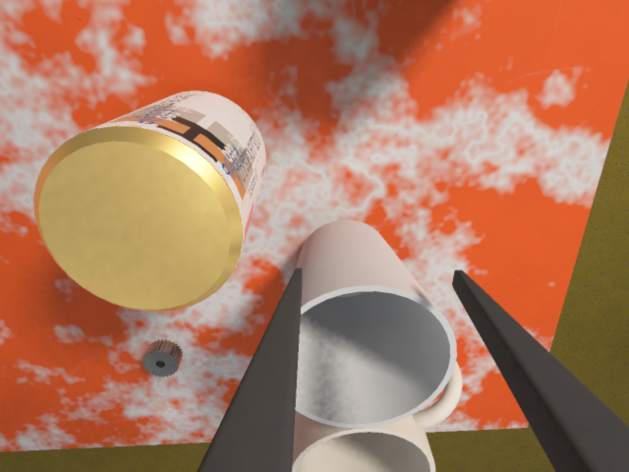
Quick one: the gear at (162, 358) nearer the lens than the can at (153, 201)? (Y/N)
N
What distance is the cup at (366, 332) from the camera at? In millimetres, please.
253 mm
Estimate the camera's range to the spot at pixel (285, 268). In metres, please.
0.277 m
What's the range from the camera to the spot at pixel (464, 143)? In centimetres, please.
24.1 cm
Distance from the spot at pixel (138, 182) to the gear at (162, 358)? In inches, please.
7.9 in
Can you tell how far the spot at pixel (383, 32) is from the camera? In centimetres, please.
21.4 cm
